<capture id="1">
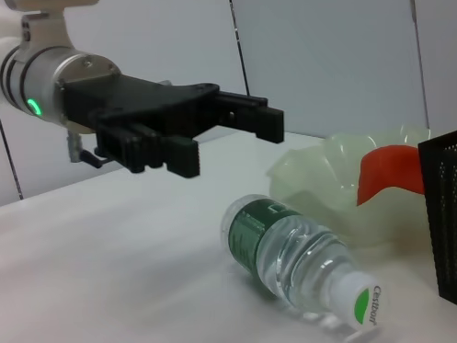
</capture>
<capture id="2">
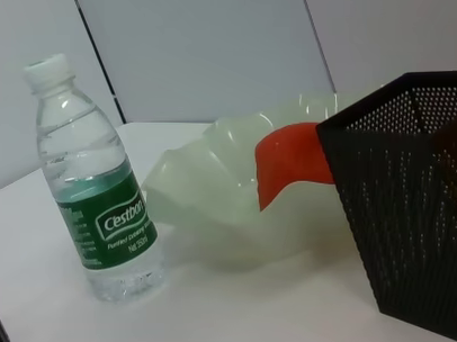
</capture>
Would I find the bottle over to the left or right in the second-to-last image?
Right

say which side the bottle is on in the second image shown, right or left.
Left

